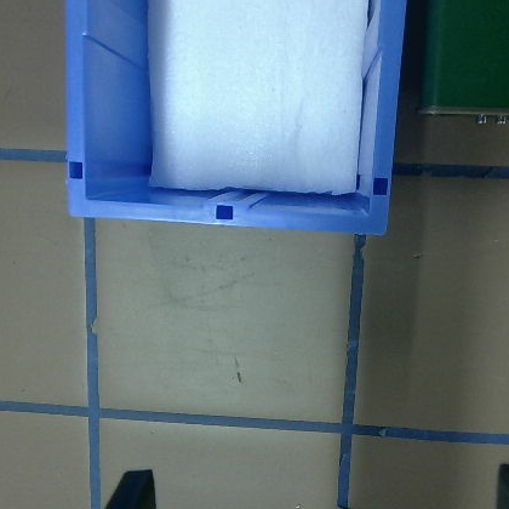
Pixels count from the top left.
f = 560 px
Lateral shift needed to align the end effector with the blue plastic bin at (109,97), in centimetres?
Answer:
Left 12.8 centimetres
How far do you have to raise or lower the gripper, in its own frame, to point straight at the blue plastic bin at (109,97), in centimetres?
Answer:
Up 15.5 centimetres
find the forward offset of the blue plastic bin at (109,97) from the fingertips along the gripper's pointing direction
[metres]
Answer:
Approx. 0.235 metres
